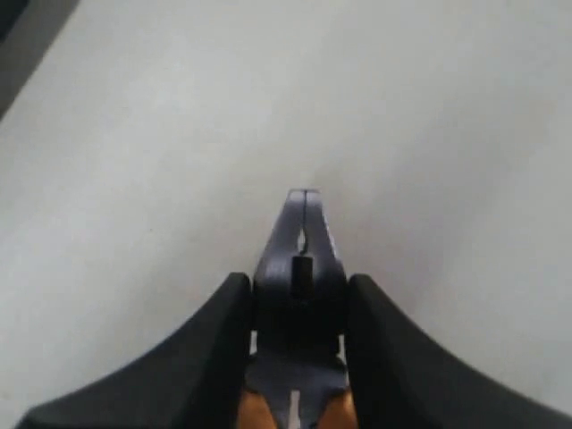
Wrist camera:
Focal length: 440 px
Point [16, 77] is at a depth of 12.8 cm.
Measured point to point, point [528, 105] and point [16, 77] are 15.8 cm apart.
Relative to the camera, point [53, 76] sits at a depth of 12.9 cm.
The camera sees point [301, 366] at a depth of 10.6 cm.
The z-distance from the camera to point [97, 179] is 13.3 cm.
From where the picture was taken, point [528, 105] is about 14.5 cm away.
